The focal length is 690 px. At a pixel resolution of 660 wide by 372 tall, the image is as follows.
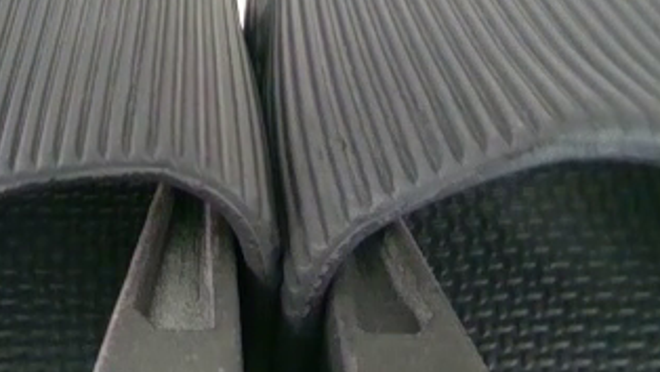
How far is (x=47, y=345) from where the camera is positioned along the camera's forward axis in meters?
0.099

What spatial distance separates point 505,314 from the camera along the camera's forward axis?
0.363ft

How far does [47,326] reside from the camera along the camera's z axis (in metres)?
0.100

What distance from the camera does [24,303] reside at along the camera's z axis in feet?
0.328

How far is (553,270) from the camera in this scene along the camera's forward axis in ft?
0.373

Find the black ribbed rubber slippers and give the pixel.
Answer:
(28,53)

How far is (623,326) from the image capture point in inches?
4.38
